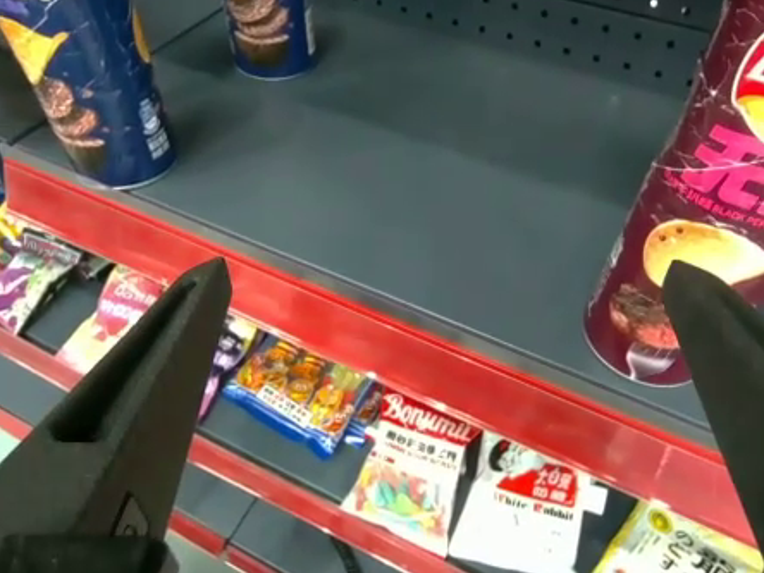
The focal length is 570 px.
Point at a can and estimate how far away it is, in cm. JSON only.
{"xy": [71, 28], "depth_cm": 27.4}
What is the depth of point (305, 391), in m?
0.703
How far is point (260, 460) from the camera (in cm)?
68.3
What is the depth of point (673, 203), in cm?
21.3
